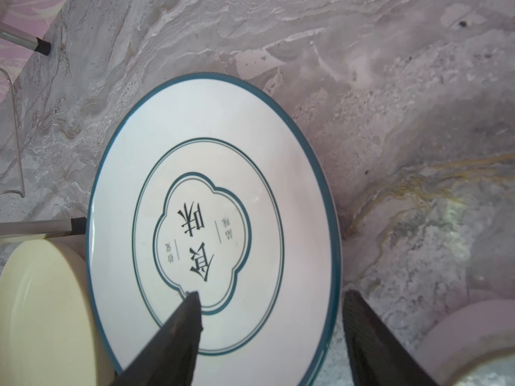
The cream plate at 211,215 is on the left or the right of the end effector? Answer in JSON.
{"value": "left"}
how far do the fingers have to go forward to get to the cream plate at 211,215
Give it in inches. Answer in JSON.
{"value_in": 2.7}
